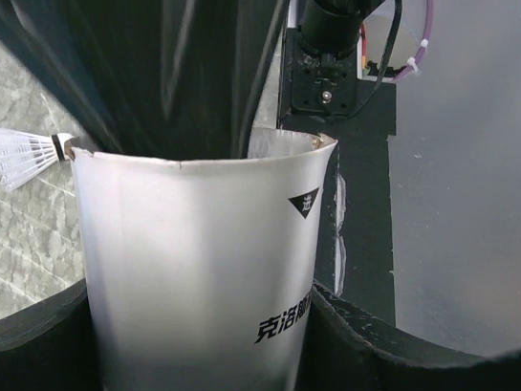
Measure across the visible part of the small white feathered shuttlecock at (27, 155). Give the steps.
Actual size ~ 5.0 cm
Opposite edges: (25, 182), (30, 133)
Apparent size = sqrt((30 - 25)**2 + (182 - 133)**2) = 49 px
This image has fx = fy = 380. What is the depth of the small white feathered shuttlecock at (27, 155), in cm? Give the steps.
Distance from the camera = focal length * actual size / apparent size = 380 * 5.0 / 49 = 38.8 cm
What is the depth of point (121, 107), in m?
0.073
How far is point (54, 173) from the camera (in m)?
0.386
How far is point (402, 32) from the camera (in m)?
0.434
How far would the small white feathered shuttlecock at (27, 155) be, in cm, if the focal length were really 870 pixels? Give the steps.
Distance from the camera = focal length * actual size / apparent size = 870 * 5.0 / 49 = 88.8 cm
